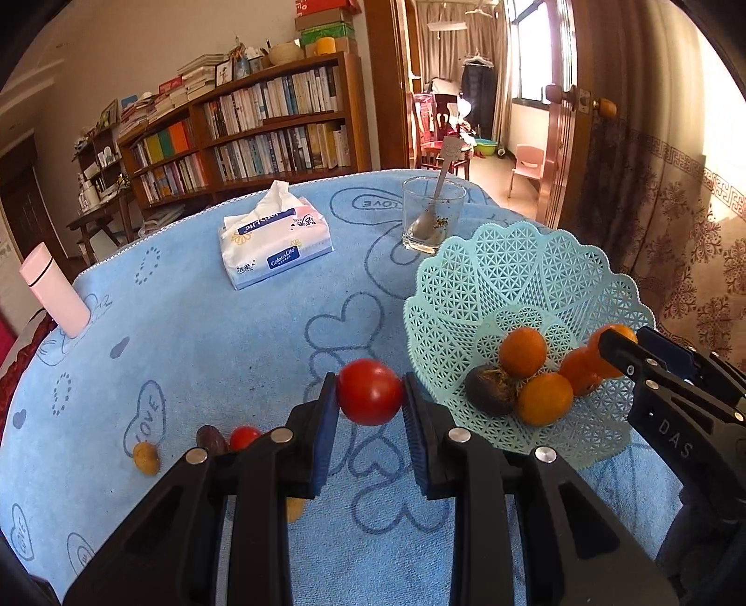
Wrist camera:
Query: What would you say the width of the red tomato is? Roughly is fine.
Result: 0.03 m
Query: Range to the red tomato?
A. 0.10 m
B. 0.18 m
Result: A
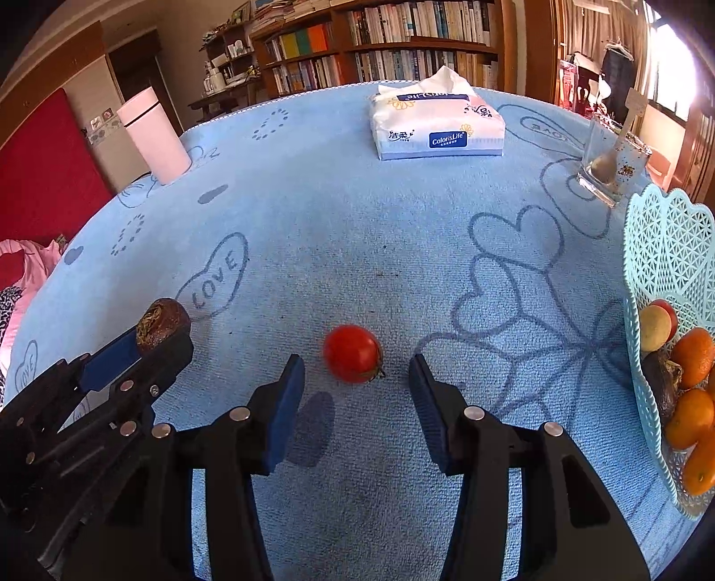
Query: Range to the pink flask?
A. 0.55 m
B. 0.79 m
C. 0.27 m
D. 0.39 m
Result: C
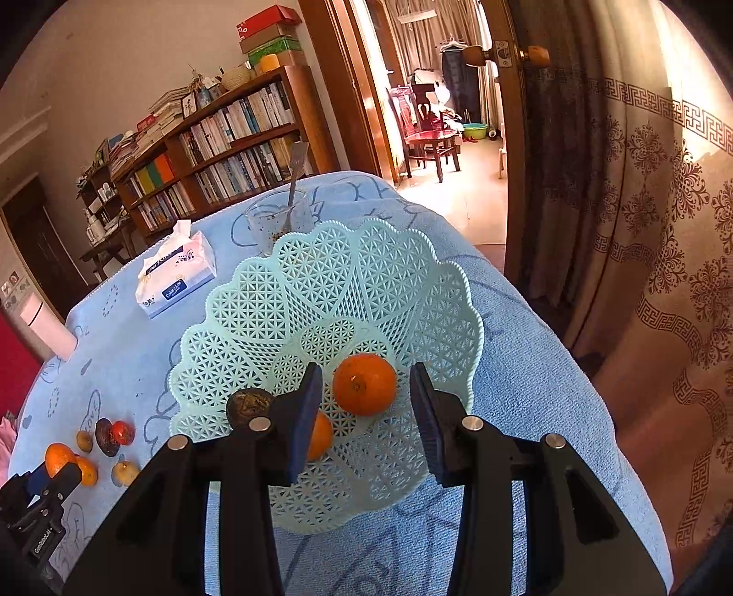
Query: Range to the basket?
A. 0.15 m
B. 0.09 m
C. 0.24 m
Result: C
